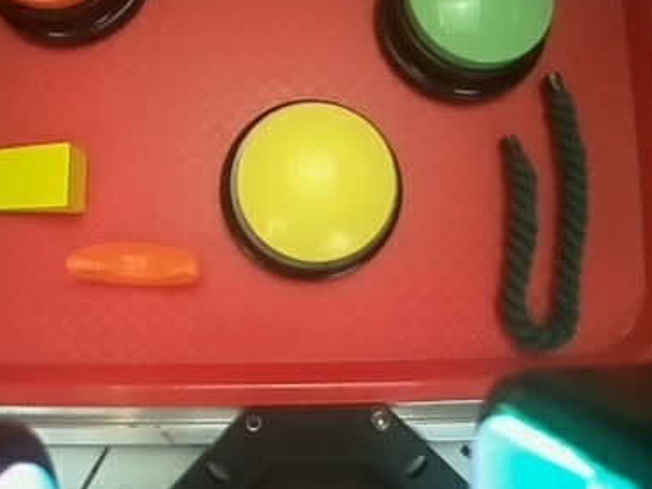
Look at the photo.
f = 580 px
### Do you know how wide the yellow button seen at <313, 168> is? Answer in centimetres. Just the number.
7.8

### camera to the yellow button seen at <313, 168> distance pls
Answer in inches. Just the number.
10.3

